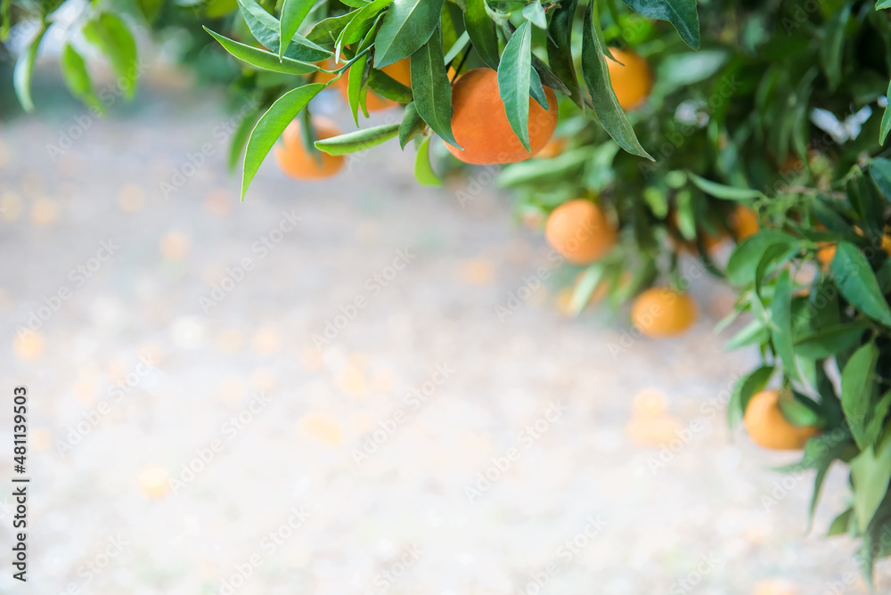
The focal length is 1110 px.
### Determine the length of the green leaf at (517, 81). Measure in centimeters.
7.6 centimeters

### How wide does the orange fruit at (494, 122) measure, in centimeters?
6.9 centimeters

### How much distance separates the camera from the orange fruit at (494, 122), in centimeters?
74.1 centimeters

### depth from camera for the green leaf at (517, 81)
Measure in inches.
26.9 inches

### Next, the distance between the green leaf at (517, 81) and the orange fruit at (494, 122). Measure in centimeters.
6.1 centimeters

